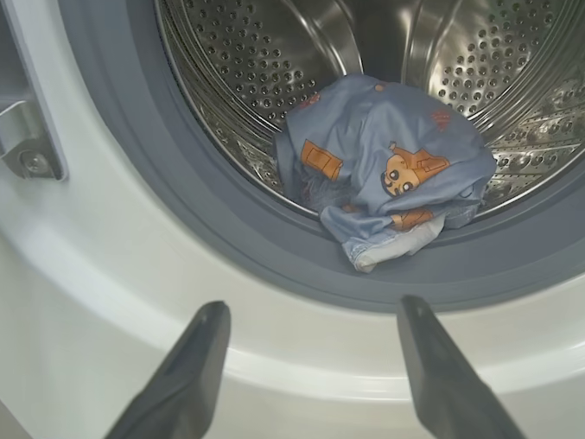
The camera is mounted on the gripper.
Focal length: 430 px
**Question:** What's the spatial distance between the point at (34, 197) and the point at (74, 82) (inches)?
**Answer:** 2.7 in

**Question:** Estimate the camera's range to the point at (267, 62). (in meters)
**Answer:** 0.466 m

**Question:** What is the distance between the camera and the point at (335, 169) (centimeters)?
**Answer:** 30.5 cm

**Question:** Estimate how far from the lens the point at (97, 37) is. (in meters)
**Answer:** 0.173 m

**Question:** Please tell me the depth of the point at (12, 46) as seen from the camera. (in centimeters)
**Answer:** 17.4 cm

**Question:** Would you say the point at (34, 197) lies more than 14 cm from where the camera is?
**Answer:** yes

